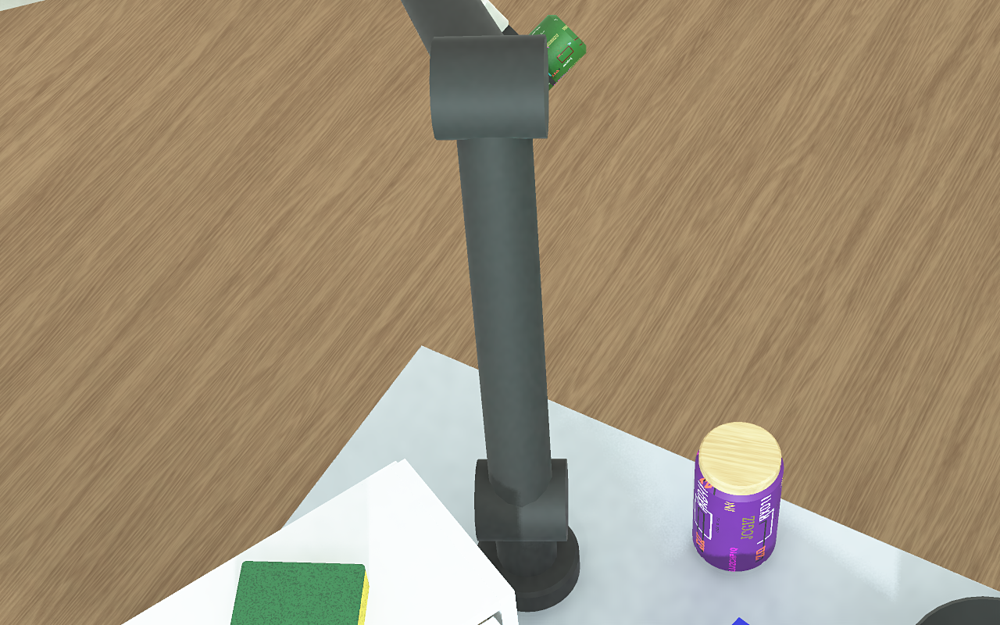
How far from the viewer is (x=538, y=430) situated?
1.553m

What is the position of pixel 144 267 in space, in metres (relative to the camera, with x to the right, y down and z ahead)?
(-0.665, -0.084, 3.195)

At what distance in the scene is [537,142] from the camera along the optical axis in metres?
3.340

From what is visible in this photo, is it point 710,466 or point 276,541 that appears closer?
point 276,541

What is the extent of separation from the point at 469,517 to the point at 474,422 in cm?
12.4

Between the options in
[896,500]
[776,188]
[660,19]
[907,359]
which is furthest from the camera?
[660,19]

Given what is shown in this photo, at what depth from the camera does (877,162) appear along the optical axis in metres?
3.246

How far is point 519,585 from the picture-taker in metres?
1.698

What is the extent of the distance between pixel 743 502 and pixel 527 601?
0.240 m

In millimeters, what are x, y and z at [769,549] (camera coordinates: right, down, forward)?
(272, 239, 1721)

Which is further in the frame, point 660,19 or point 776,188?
point 660,19

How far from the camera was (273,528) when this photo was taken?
280.2cm

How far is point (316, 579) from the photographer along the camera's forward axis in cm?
146.3

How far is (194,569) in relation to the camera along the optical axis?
9.057ft

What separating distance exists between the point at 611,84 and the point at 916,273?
2.463 feet

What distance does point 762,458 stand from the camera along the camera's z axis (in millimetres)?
1637

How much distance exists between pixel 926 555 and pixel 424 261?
1054mm
